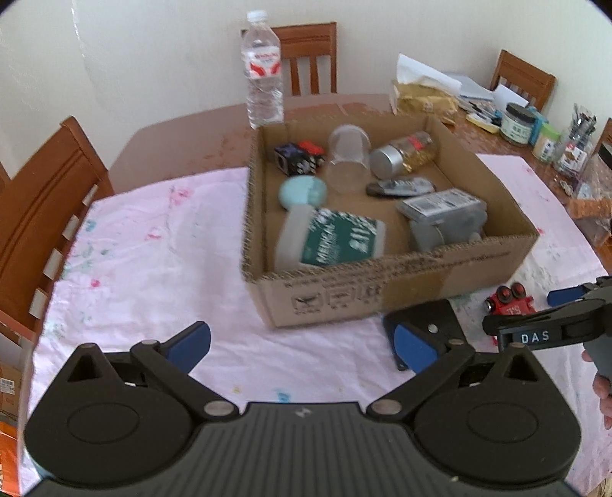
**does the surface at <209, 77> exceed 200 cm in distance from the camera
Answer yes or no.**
No.

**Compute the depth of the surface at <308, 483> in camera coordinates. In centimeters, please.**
3.8 cm.

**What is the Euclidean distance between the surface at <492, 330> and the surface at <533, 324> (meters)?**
0.052 m.

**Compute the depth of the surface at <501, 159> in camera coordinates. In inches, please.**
15.6 in.

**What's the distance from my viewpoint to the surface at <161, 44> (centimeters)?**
84.2 cm.

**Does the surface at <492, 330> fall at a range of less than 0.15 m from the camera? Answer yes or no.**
No.

